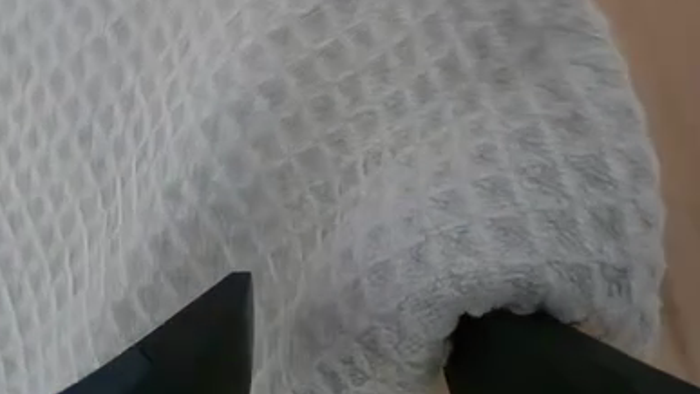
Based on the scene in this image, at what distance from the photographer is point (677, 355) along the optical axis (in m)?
0.11

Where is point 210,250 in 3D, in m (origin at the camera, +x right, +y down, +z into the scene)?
(-0.030, 0.011, 0.122)

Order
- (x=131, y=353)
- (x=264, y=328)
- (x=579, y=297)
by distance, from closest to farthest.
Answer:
(x=131, y=353) < (x=579, y=297) < (x=264, y=328)

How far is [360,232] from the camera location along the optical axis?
104 millimetres

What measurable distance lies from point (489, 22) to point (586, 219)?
3.9cm

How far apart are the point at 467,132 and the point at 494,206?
0.02 metres

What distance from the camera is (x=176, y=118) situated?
0.13 m

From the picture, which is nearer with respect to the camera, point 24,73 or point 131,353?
point 131,353

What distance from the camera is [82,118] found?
0.14 metres

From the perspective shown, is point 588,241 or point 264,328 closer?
point 588,241

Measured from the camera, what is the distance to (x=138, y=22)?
0.13 m

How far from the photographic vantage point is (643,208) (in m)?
0.10

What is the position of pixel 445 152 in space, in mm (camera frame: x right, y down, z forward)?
(16, -8, 104)

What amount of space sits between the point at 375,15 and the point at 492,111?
3.0cm

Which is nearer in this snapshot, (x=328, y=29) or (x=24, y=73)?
(x=328, y=29)

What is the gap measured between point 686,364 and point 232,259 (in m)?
0.09

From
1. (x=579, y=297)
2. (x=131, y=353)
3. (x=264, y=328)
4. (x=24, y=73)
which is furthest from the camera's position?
(x=24, y=73)

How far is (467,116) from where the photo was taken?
0.347 ft

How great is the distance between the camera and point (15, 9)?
140 mm

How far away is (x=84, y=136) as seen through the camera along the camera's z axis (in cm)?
13.6

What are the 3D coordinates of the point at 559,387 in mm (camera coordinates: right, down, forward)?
(23, 21, 68)

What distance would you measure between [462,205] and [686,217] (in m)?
0.04
